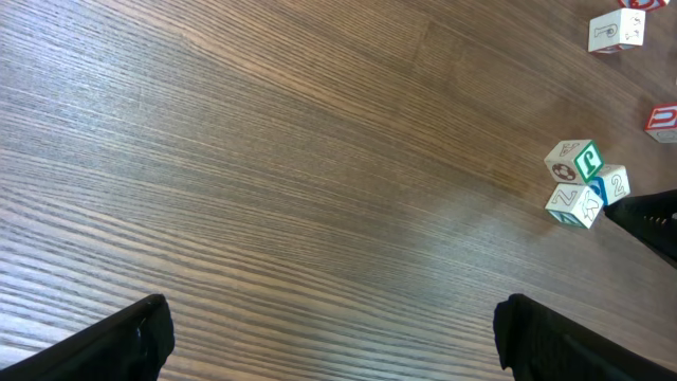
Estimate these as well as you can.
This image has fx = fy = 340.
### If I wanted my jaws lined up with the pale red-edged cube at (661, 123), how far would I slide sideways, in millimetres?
The side-to-side move that centers the gripper on the pale red-edged cube at (661, 123) is 338 mm right.

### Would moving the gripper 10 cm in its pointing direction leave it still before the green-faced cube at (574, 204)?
Yes.

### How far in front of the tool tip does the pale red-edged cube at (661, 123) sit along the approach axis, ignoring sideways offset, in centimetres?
The along-axis distance from the fingertips to the pale red-edged cube at (661, 123) works out to 28.1 cm.

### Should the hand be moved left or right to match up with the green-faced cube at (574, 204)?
Horizontally, the green-faced cube at (574, 204) is offset from the gripper to the right.

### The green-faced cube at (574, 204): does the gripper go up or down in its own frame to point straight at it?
To aim directly at the green-faced cube at (574, 204), the end effector must shift, in its own frame, down.

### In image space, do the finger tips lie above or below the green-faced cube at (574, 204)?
In the camera image, the finger tips are below the green-faced cube at (574, 204).

